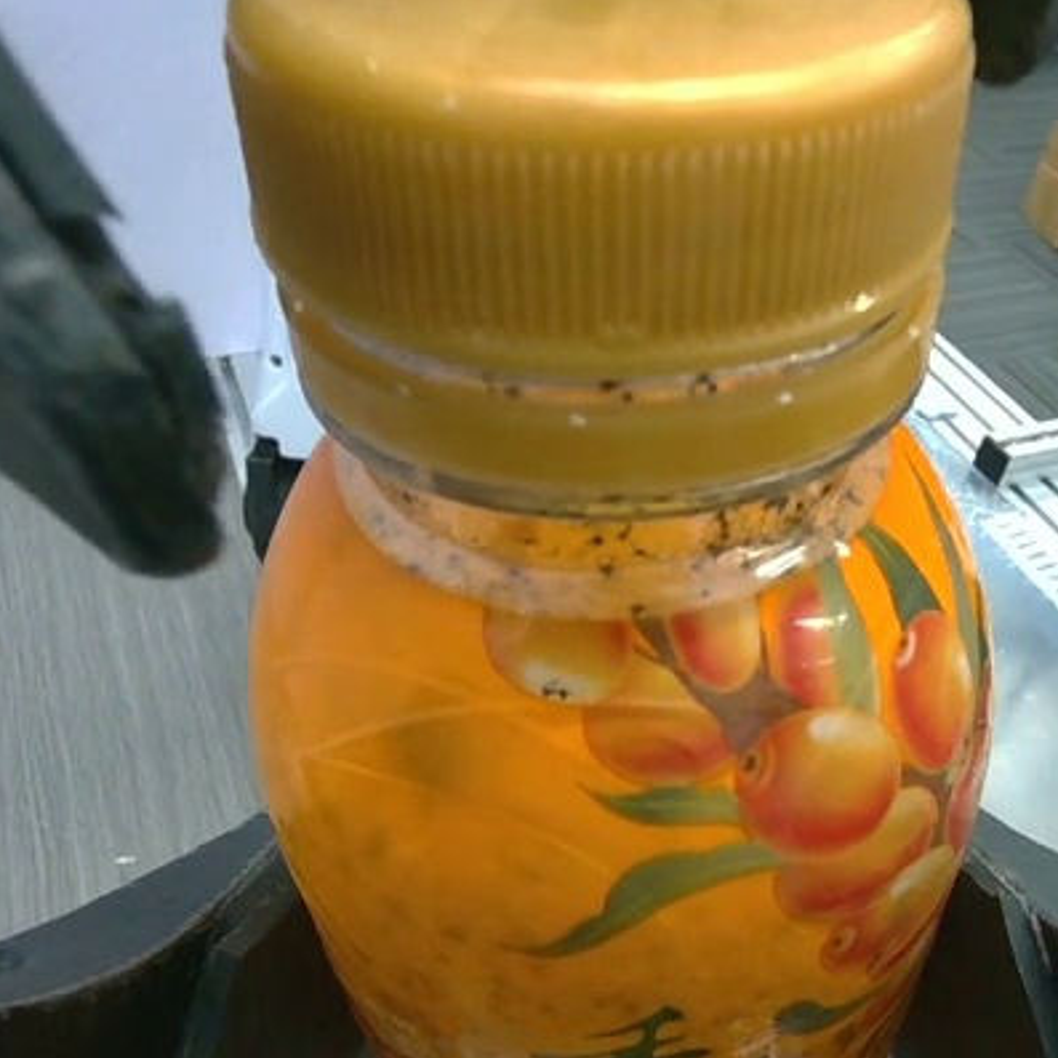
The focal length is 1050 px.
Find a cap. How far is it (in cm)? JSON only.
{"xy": [603, 243], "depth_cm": 5.3}
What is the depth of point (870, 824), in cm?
7.8
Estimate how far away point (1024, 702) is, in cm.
61.9
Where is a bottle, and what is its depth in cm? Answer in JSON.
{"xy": [619, 638], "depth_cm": 7.0}
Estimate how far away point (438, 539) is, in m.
0.069
